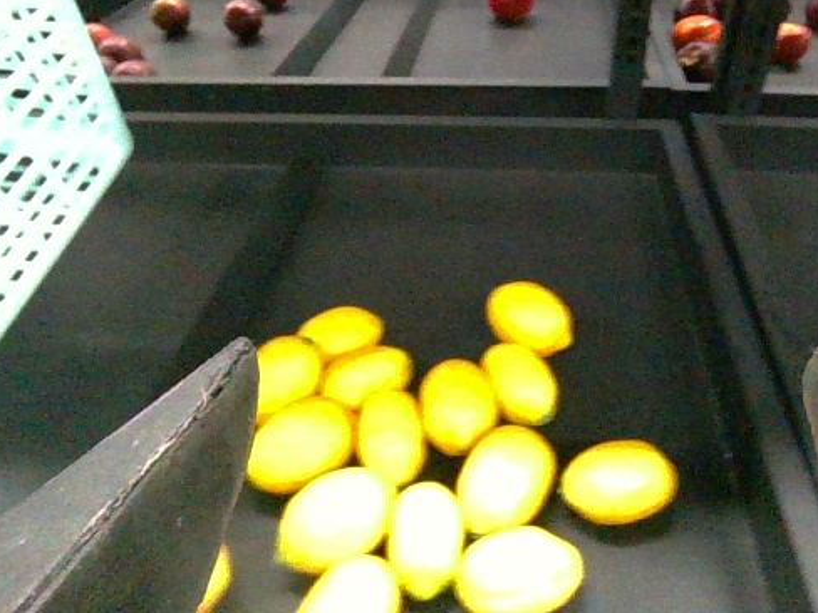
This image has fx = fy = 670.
Need to align with the lemon at pixel (622, 479): what's my horizontal and vertical correction? I need it in centimeters. Return JSON. Positive means right and up.
Answer: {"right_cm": 9.8, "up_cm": -34.1}
Give me the range from the camera to the lemon at pixel (622, 479). I need it in centimeters. Return JSON.
Answer: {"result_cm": 48.8}
